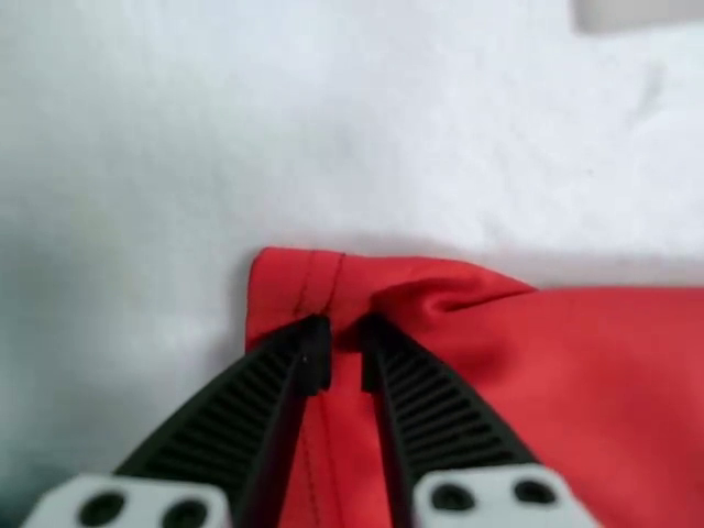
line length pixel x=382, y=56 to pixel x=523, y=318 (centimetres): 8
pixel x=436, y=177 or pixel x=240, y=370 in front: pixel x=240, y=370
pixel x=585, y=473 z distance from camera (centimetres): 16
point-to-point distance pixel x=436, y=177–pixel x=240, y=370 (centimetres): 8
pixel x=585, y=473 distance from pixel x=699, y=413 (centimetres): 4
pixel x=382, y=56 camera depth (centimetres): 13
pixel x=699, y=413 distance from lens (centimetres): 14
